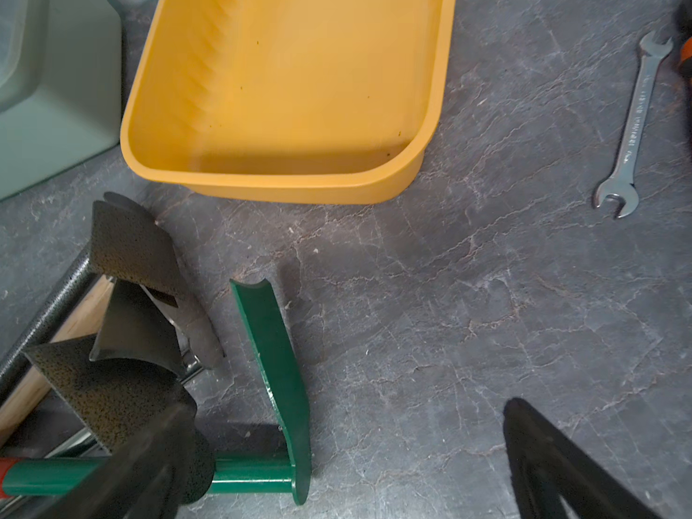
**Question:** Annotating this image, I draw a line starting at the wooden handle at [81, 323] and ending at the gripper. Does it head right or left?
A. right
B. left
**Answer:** A.

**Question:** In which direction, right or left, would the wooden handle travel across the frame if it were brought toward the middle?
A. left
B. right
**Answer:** B.

